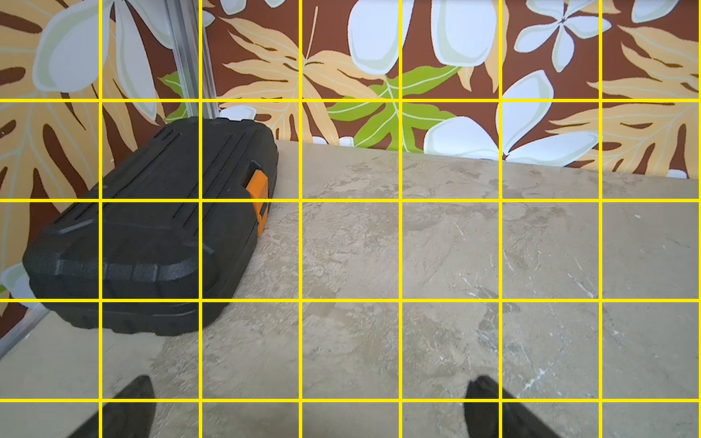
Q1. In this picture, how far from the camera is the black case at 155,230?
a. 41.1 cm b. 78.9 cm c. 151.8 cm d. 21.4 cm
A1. d

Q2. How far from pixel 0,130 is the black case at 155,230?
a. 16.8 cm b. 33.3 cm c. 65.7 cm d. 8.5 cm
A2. a

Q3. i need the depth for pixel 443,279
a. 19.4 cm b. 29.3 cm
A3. b

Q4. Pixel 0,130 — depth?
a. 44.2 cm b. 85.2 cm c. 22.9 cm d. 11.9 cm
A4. c

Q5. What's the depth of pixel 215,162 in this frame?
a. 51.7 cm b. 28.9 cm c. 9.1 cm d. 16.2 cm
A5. b

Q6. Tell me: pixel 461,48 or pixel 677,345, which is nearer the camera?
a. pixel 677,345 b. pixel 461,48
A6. a

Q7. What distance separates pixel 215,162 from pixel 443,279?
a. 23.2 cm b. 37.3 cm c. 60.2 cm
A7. a

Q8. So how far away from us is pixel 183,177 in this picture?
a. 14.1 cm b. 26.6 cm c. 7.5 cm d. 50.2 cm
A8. b

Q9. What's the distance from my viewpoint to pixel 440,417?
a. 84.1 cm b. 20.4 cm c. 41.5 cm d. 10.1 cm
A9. b

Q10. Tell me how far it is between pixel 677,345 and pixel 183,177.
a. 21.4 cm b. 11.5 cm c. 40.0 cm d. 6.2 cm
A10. c

